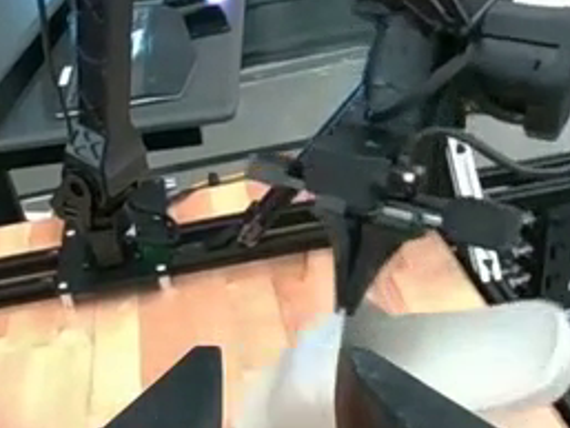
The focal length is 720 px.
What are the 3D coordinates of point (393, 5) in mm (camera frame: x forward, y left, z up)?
(464, -66, 129)

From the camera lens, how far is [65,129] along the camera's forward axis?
1.009 meters

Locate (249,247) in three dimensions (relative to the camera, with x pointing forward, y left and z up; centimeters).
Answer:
(78.8, 4.1, -3.7)

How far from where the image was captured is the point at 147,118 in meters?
0.978

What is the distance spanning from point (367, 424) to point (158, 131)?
3.011 feet

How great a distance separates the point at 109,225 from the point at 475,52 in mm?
430

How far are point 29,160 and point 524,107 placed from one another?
0.767m

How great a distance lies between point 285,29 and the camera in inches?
139.77

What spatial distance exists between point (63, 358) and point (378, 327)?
333 mm

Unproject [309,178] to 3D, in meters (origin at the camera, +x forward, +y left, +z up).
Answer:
(0.471, -0.014, 0.022)

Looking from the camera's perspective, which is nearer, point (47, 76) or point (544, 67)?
point (544, 67)

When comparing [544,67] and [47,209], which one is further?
[47,209]

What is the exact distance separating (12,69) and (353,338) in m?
0.759

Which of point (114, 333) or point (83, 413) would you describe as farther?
point (114, 333)

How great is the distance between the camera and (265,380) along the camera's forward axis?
0.584 m

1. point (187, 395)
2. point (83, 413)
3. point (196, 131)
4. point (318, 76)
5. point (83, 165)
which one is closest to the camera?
point (187, 395)

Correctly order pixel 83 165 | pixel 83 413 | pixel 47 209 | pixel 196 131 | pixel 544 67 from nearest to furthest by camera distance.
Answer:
pixel 544 67
pixel 83 413
pixel 83 165
pixel 196 131
pixel 47 209

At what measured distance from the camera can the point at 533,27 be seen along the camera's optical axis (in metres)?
0.447

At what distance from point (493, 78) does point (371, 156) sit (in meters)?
0.088

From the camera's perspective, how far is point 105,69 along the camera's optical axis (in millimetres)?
628

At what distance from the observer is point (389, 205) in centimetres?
48.1

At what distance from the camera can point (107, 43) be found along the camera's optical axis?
0.611m

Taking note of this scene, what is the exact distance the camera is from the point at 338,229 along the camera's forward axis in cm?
49.5
